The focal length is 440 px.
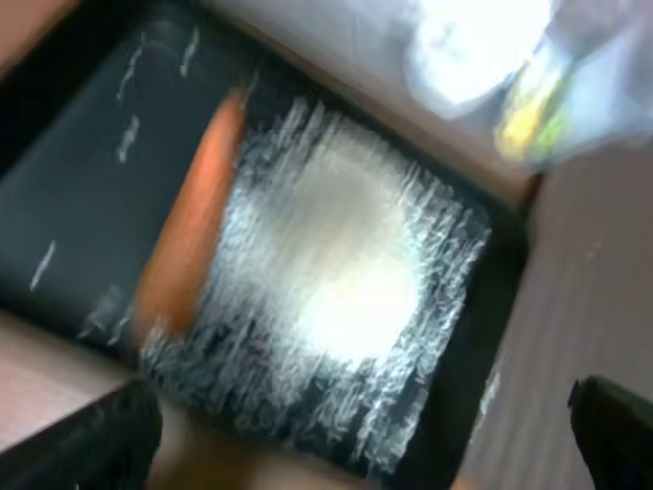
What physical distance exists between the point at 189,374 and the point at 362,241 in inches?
4.65

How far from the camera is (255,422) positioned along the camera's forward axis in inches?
8.96

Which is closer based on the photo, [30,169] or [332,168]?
[30,169]

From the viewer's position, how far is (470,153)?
30.3cm

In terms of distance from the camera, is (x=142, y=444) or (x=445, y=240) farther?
(x=445, y=240)

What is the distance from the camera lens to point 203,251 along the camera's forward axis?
22.9cm

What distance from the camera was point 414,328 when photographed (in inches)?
10.31

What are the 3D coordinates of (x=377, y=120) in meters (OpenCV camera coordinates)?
(0.033, -0.081, 0.285)

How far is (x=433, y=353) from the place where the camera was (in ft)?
0.860

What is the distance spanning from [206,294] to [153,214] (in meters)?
0.050

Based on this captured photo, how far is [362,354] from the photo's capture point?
0.250 m

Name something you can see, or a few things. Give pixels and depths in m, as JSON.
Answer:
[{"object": "carrot", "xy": [189, 225], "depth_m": 0.221}]

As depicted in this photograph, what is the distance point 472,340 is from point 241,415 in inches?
5.65

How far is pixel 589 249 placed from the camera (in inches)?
12.34

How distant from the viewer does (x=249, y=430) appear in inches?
8.91

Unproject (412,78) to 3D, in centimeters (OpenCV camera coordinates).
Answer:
(6.0, -11.5, 30.0)

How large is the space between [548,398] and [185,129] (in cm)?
27.8

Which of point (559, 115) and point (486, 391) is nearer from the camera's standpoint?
point (486, 391)
